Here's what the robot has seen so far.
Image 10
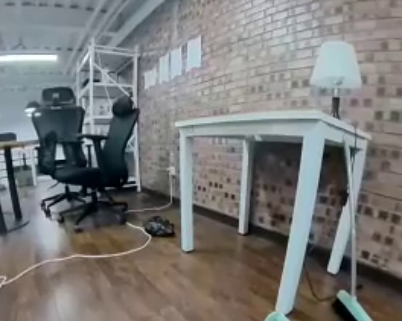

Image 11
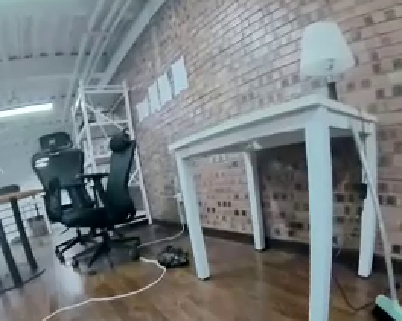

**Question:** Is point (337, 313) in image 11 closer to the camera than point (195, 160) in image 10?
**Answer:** yes

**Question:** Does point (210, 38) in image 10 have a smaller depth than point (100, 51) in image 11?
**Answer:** yes

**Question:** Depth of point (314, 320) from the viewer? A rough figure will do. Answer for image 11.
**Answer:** approx. 0.6 m

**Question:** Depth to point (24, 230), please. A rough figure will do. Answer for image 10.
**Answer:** approx. 1.6 m

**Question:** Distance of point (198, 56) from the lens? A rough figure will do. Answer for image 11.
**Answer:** approx. 1.9 m

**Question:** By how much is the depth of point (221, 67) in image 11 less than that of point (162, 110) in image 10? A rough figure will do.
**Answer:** 0.9 m

